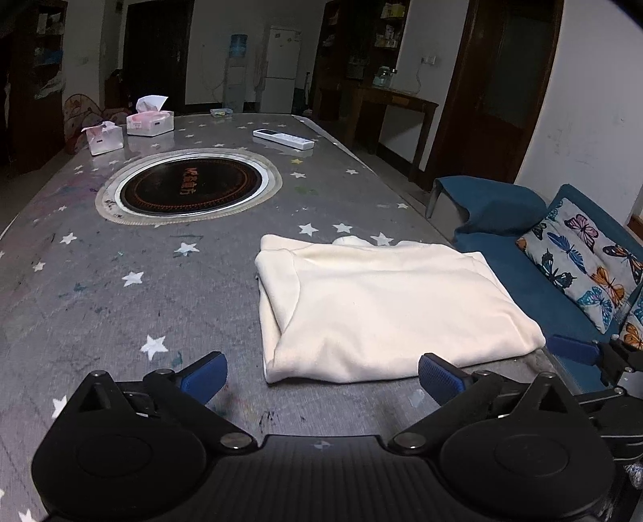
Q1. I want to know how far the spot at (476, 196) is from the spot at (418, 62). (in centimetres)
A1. 194.9 centimeters

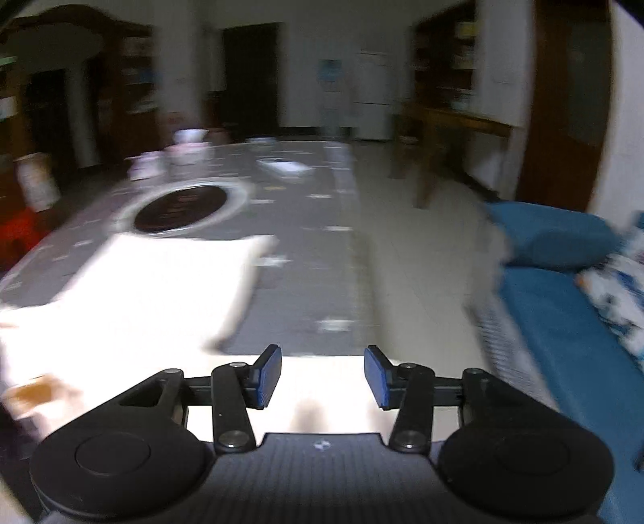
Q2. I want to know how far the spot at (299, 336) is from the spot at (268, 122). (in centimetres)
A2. 488.3 centimeters

